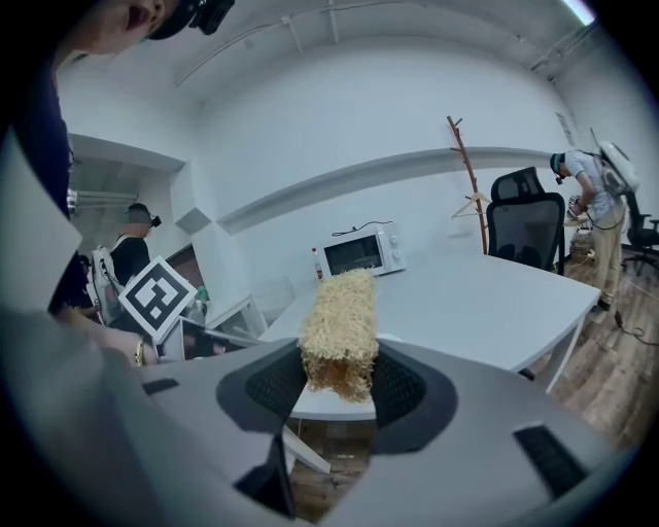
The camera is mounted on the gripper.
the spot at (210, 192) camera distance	1.202 metres
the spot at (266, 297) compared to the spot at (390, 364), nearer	The spot at (390, 364)
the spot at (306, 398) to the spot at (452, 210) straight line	1.478 metres
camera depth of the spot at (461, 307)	0.328 metres
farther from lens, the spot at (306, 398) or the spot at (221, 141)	The spot at (221, 141)
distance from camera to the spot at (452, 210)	1.062 metres
